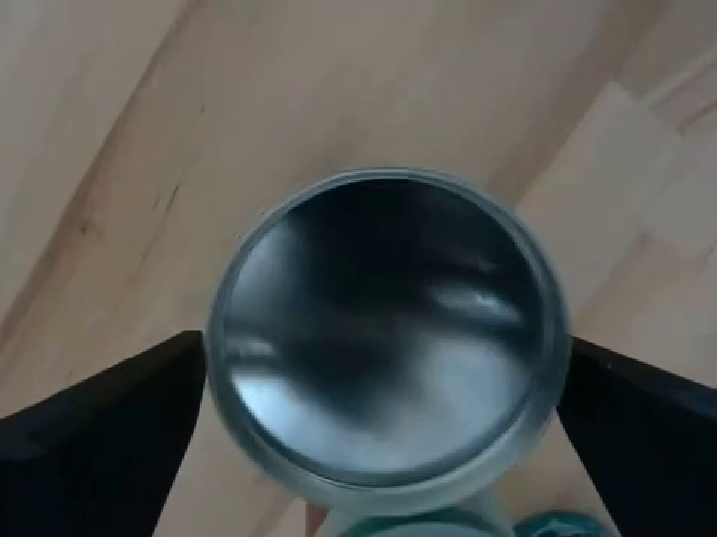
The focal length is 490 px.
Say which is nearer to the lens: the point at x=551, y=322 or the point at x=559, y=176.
The closer one is the point at x=551, y=322.
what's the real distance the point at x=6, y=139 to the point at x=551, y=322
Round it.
The distance is about 18 centimetres.
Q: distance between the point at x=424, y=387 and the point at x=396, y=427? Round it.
Around 1 centimetre.
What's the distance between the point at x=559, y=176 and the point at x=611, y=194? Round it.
My estimate is 2 centimetres.
